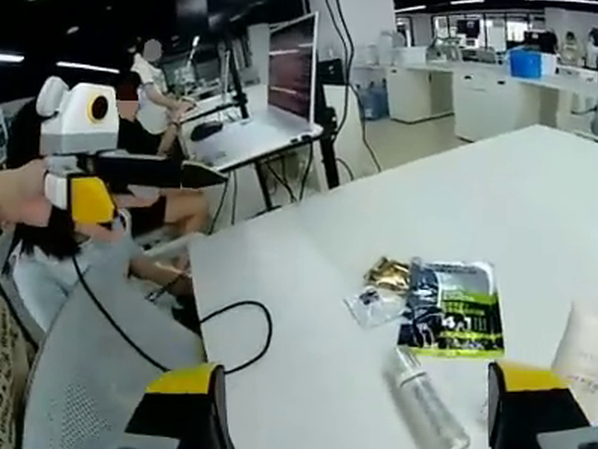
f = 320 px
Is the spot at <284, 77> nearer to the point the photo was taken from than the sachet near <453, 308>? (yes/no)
No.
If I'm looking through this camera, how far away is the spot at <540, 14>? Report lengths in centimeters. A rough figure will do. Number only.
336
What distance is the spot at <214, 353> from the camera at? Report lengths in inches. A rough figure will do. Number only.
14
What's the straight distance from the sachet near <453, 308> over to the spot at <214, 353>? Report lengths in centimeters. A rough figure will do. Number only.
29
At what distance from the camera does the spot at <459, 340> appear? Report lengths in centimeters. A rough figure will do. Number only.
29
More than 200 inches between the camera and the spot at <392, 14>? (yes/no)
No.
